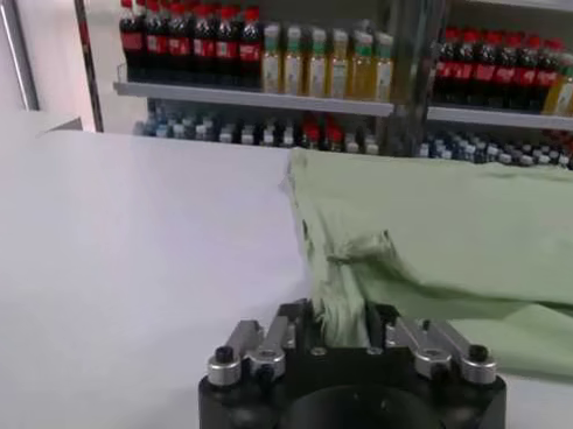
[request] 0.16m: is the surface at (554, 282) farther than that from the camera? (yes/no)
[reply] Yes.
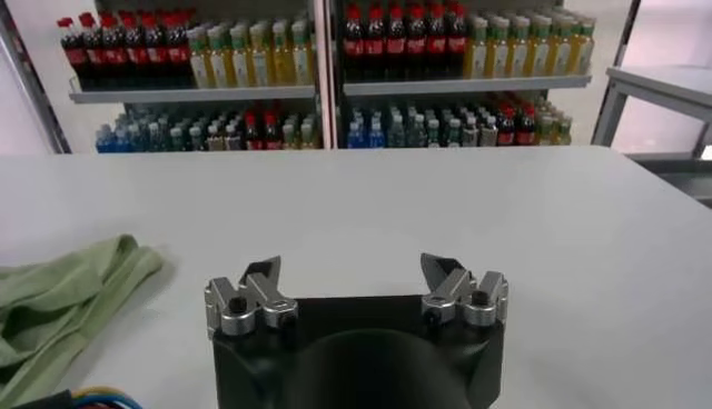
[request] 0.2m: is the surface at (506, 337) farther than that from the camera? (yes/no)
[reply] Yes.
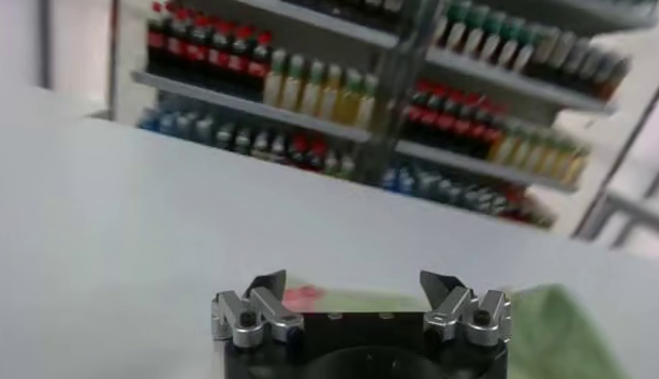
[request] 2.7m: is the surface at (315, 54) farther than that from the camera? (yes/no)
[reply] No.
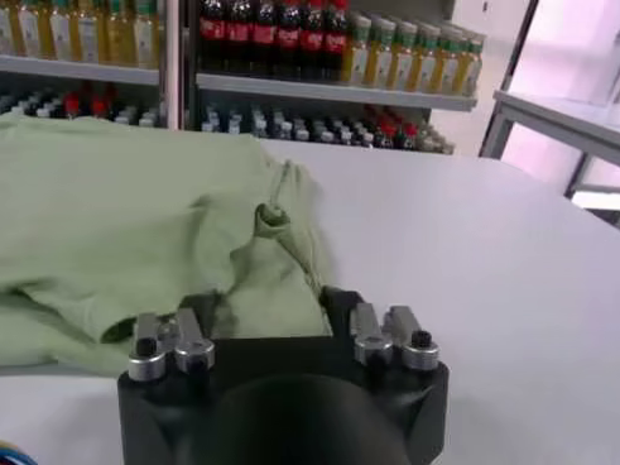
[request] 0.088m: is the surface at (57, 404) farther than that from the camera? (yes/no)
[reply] Yes.
